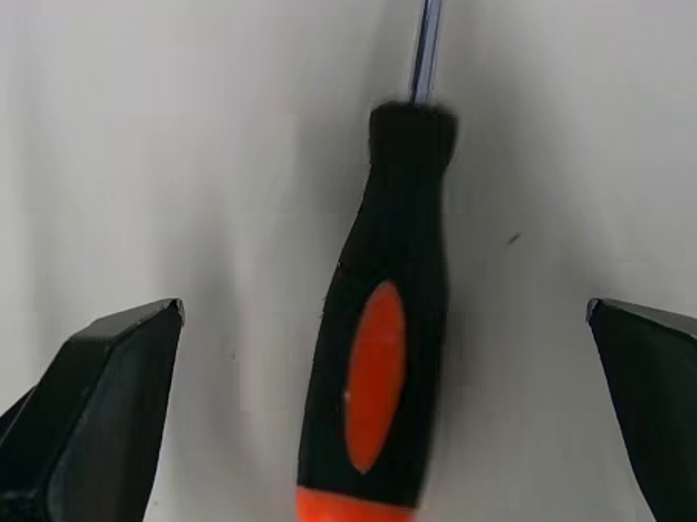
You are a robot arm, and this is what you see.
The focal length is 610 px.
Question: Please determine whether the spot at pixel (224, 338) is closer to the camera than the screwdriver @ (376, 366). (yes/no)
Answer: No

Question: How far does the camera sit from the spot at pixel (36, 156)?
Answer: 14.7 cm

Question: depth from camera for the spot at pixel (255, 135)
Answer: 13.7 cm

Question: How far is the spot at pixel (204, 176) away from the screwdriver @ (376, 366)?
Answer: 6.1 cm

Question: What depth would a depth sensor at the camera report for the spot at pixel (382, 216)?
Answer: 11.3 cm

Question: I want to know how far the spot at pixel (84, 186) is from the camera.
Answer: 14.2 cm

